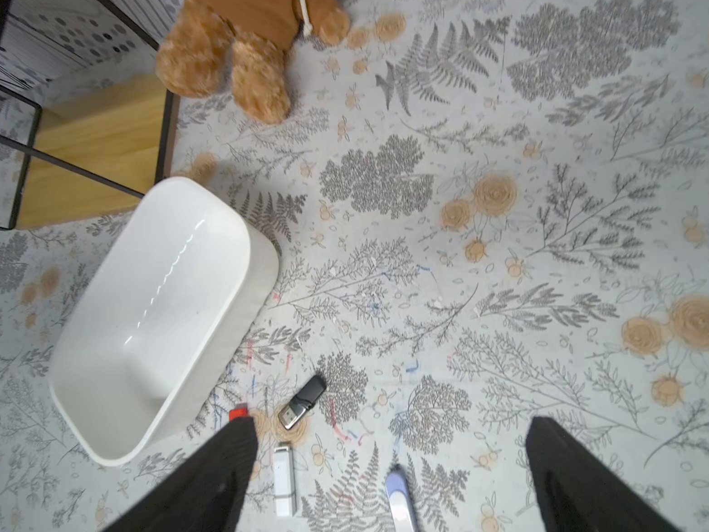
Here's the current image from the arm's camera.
Query: how much do we shift the wrist sideways to center the fingers on the usb flash drive at (282, 459)
(A) right by 107 mm
(B) left by 107 mm
Result: (B) left by 107 mm
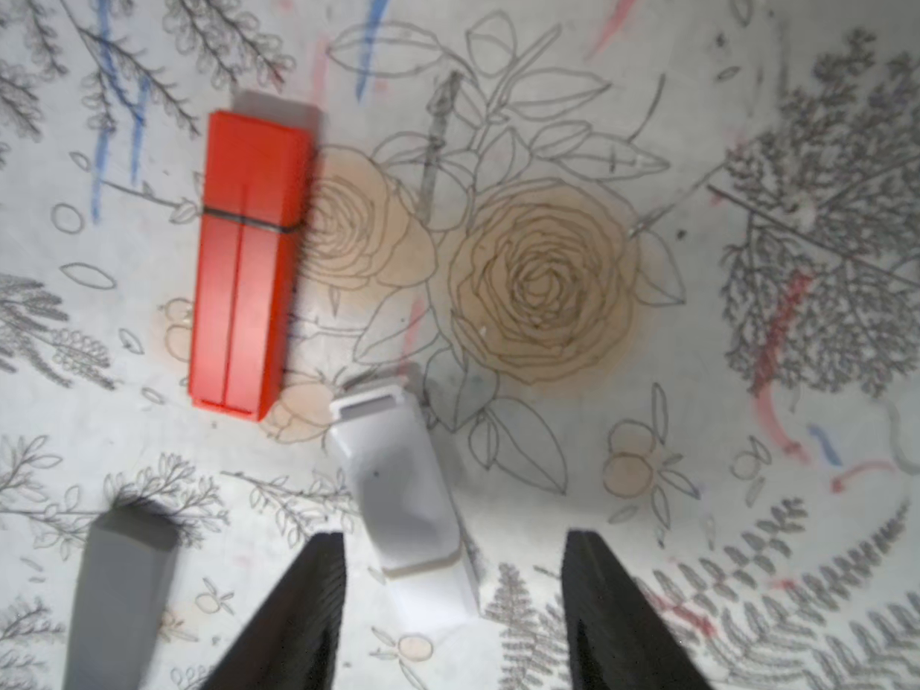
Query: how much do we shift the wrist sideways to center the fingers on the red flash drive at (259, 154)
(A) right by 34 mm
(B) left by 34 mm
Result: (B) left by 34 mm
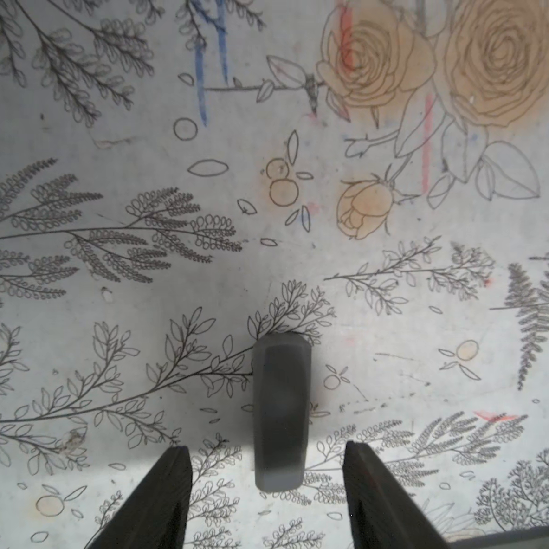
Query: how much do we shift the wrist sideways to center the fingers on the matte grey flash drive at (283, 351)
Roughly is fine.
Result: right by 8 mm
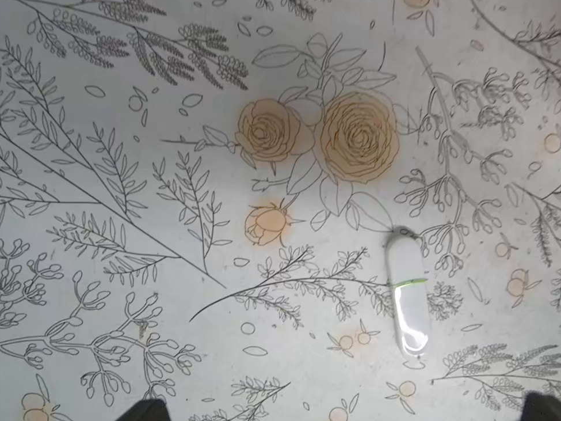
Query: how much do we shift the wrist sideways to center the fingers on the white flash drive at (403, 250)
(A) right by 32 mm
(B) left by 32 mm
Result: (A) right by 32 mm
